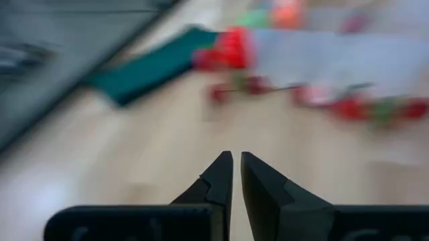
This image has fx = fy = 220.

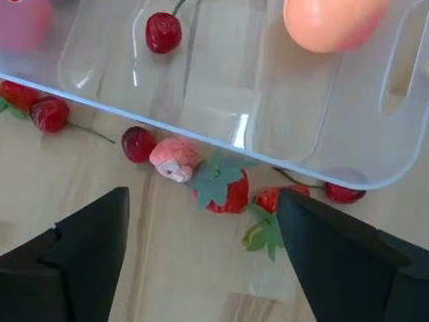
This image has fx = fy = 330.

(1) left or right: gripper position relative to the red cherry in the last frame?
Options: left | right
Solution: right
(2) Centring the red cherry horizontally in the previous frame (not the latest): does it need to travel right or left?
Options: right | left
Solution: left
